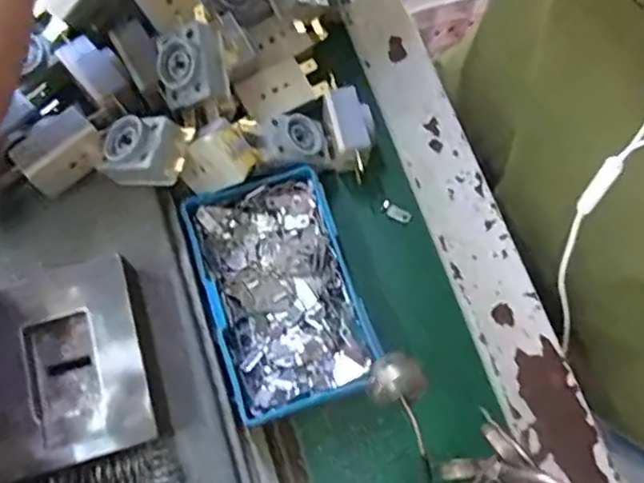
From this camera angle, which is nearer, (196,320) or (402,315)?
(196,320)

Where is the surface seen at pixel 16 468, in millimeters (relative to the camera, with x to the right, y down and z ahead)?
(-120, 89, 248)

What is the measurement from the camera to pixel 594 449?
30.4 centimetres

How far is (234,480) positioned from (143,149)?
5.96 inches

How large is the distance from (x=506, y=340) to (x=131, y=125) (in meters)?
0.212

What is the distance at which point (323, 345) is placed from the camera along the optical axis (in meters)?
0.311

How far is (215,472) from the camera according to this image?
0.273 metres

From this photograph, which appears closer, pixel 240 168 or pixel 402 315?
pixel 240 168

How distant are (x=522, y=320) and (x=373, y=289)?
7.8cm

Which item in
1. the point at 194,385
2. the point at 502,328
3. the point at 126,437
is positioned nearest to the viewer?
the point at 126,437

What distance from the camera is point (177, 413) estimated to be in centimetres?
28.0

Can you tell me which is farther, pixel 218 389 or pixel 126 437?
pixel 218 389

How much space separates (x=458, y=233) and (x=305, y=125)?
100 mm

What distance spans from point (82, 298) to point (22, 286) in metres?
0.027

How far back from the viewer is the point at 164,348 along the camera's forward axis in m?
0.292

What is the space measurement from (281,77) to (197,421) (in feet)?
0.601

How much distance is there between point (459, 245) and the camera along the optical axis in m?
0.336

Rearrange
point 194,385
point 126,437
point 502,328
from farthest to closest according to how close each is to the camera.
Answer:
point 502,328 > point 194,385 > point 126,437

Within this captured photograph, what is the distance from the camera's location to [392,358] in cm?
27.0

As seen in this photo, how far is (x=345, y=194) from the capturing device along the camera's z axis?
13.63 inches

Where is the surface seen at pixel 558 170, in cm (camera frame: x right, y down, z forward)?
(12.1, -3.6, 32.4)

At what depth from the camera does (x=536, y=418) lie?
30.6 cm

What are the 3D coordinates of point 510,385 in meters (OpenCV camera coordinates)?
(0.094, 0.071, 0.313)
